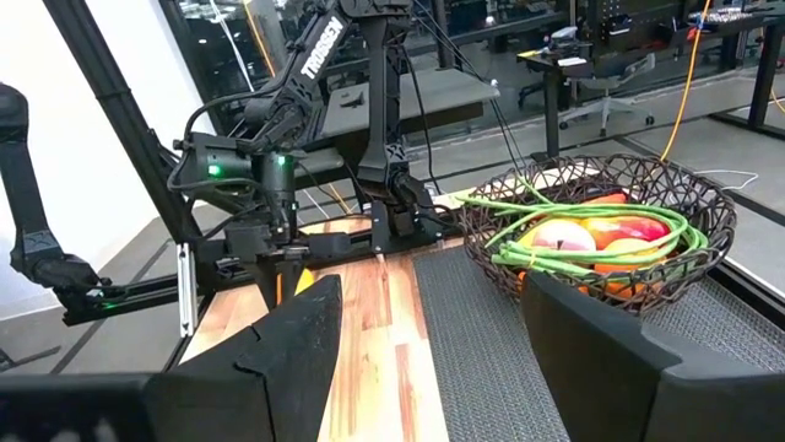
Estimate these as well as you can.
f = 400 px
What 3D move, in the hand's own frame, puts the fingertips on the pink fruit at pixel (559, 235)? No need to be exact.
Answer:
right: 0.19 m / down: 0.14 m / forward: 0.37 m
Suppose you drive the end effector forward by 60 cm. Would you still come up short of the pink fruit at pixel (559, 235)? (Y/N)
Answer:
N
